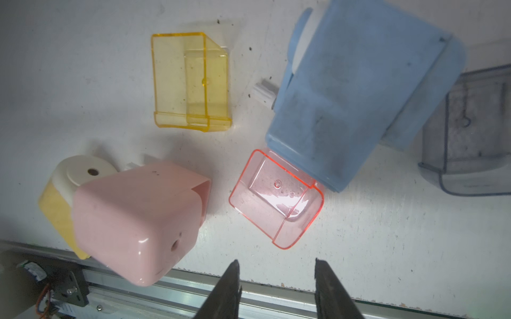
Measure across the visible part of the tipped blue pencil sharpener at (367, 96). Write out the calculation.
Real size ≈ 7.3 cm
Edge pixels: (289, 45), (419, 130)
Apparent size = √((419 - 289)² + (130 - 45)²) = 155 px
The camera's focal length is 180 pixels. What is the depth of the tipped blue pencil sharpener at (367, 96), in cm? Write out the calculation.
Distance from the camera = focal length × real size / apparent size = 180 × 7.3 / 155 = 8.5 cm
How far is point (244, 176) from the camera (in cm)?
16.6
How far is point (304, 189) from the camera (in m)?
0.154
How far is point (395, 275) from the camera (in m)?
0.153
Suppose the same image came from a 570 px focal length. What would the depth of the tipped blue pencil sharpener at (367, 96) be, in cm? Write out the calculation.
Distance from the camera = focal length × real size / apparent size = 570 × 7.3 / 155 = 26.8 cm
